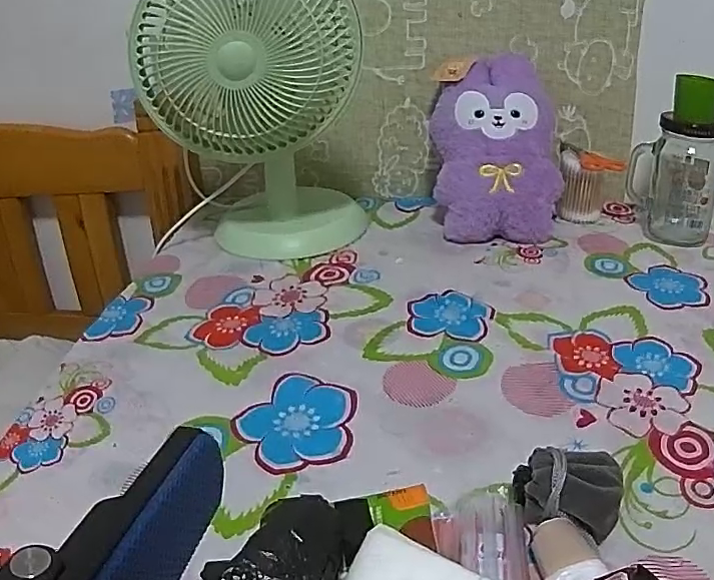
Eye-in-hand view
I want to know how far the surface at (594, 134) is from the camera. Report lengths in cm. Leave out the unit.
70.5
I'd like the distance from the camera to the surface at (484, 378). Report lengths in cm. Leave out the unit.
43.3
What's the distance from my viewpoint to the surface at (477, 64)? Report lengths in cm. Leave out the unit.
66.2
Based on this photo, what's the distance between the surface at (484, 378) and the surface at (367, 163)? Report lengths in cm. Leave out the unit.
40.5
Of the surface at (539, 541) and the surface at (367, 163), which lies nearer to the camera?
surface at (539, 541)
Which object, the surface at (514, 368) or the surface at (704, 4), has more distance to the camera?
surface at (704, 4)
